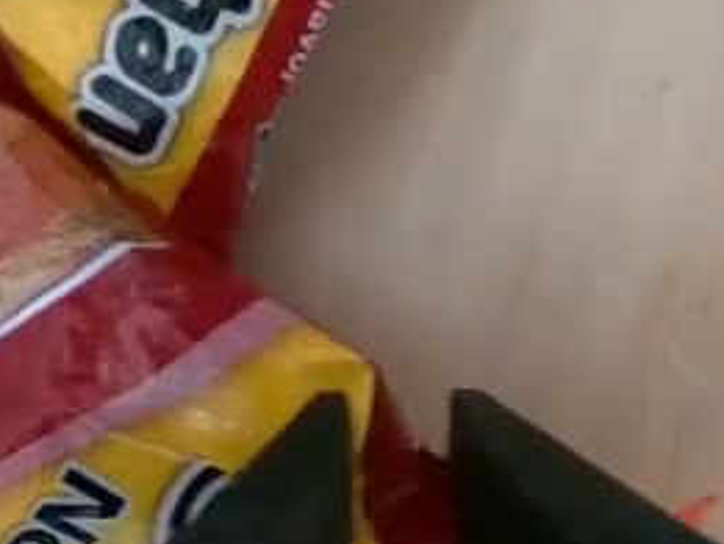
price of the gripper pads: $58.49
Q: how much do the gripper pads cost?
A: $58.49
Q: Need the camera-distance difference: point (531,84) minus point (109,68). A rough figure will do. Write numbers in words.
A: three centimetres
Q: Can you tell how far the red packet at pixel (40,487) is from the camera? A rough figure will do. Write numbers in words.
A: nine centimetres
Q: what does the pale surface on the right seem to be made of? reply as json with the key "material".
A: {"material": "wood or wood-look laminate"}
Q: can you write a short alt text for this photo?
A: shiny printed packaging lies on a pale surface, with dark gripper fingers reaching in from the bottom edge.
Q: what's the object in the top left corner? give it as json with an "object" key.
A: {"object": "yellow and red food packet"}
